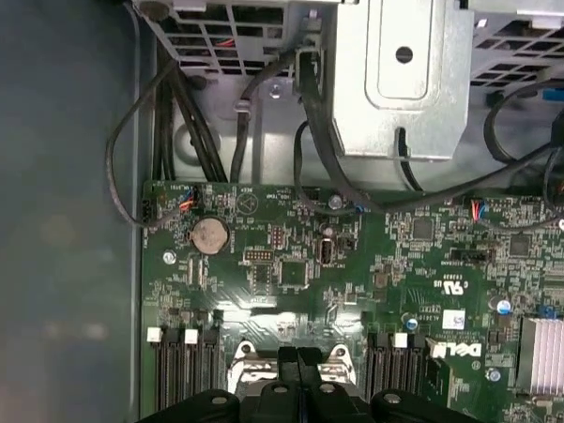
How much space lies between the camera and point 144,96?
0.189 meters

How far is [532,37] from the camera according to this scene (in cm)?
15.5

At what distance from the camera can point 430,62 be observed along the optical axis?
0.435 ft

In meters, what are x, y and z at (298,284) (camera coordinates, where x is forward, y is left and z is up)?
(0.219, -0.010, -0.043)

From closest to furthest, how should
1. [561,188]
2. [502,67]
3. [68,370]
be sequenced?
[68,370] → [502,67] → [561,188]

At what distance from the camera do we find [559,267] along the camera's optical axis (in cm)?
22.2

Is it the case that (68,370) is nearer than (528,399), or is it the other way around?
(68,370)

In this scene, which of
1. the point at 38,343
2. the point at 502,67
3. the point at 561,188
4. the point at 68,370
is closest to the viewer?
the point at 38,343

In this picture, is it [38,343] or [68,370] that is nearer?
[38,343]

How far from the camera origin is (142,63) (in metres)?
0.209

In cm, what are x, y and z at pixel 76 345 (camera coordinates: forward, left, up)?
(15.0, 8.5, -5.6)

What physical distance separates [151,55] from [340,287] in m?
0.175

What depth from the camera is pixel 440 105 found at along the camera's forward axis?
133 mm

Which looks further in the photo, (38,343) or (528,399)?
(528,399)

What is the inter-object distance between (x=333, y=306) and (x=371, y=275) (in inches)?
1.13

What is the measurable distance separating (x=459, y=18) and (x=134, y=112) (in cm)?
14.8

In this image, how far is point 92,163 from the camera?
0.524ft

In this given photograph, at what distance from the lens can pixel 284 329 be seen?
22.0 cm

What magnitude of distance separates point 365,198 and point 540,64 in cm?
10.8

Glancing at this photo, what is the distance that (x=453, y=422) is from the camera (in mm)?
94

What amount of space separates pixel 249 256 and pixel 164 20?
0.416ft

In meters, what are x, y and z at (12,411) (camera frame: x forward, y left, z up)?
(0.112, 0.085, -0.063)

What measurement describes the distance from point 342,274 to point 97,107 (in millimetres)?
154
